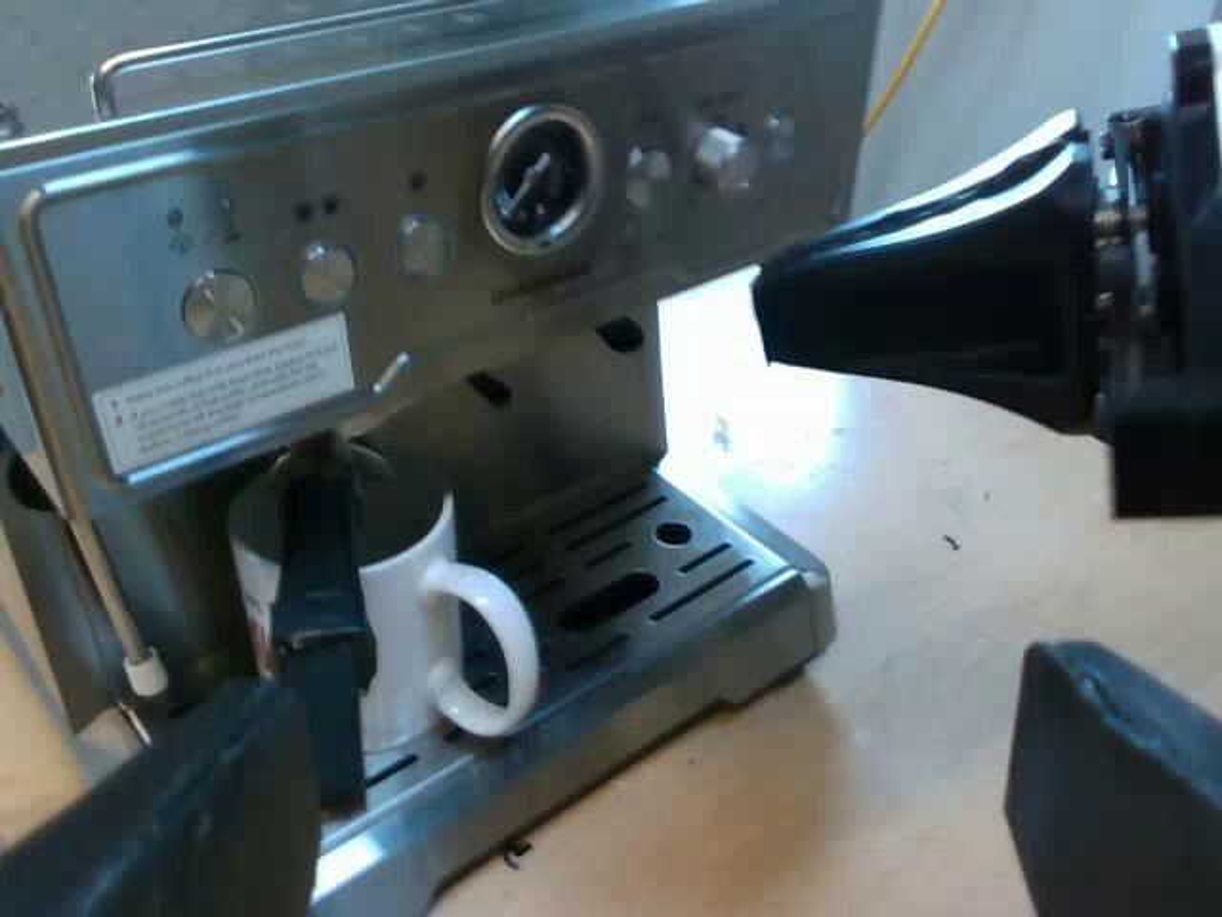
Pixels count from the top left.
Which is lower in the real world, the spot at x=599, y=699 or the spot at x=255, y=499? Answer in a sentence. The spot at x=599, y=699 is lower.
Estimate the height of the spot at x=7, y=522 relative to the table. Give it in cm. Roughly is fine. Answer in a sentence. Its height is 15 centimetres.
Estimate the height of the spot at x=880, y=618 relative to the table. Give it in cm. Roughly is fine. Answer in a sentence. It's 0 centimetres up.
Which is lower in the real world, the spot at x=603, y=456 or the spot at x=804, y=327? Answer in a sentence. It's the spot at x=603, y=456.
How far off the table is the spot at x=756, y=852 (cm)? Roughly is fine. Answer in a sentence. Its height is 0 centimetres.
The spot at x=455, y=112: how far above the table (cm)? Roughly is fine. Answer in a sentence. Its height is 31 centimetres.
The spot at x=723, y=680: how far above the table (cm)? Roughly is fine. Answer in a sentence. It's 3 centimetres up.
